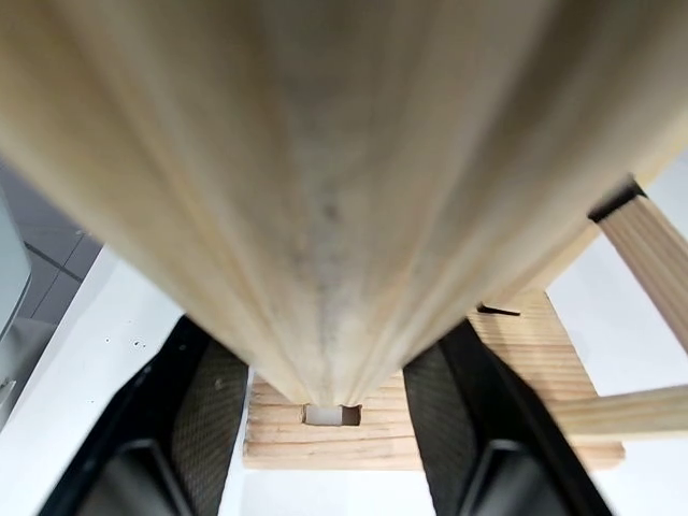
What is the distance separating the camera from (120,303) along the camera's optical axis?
24.8 cm

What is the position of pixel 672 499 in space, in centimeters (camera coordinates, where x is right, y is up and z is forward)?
(22.4, -14.9, 20.9)

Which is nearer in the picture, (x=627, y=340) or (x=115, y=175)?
(x=115, y=175)

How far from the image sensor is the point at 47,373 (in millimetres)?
213

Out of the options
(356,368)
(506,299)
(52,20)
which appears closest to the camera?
(52,20)

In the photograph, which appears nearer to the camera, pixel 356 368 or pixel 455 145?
pixel 455 145

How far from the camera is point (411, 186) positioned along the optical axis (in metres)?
0.04

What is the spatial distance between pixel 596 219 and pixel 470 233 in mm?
182

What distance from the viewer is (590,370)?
265 millimetres

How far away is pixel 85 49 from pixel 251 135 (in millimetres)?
22

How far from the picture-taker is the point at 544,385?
0.747 feet

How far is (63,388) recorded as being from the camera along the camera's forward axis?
20.9cm

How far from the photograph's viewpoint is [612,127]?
0.141ft

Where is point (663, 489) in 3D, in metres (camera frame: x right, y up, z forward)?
(0.220, -0.144, 0.213)

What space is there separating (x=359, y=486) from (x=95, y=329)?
0.688 feet

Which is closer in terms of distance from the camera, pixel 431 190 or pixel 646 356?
pixel 431 190

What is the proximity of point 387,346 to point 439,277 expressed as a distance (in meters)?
0.02

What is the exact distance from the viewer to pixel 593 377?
0.26 m

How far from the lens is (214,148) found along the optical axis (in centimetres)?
4.4

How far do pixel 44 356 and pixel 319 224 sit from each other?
26.6 centimetres

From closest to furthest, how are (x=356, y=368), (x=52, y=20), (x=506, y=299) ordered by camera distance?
(x=52, y=20)
(x=356, y=368)
(x=506, y=299)

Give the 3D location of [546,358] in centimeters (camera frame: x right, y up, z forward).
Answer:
(15.5, -6.1, 24.3)
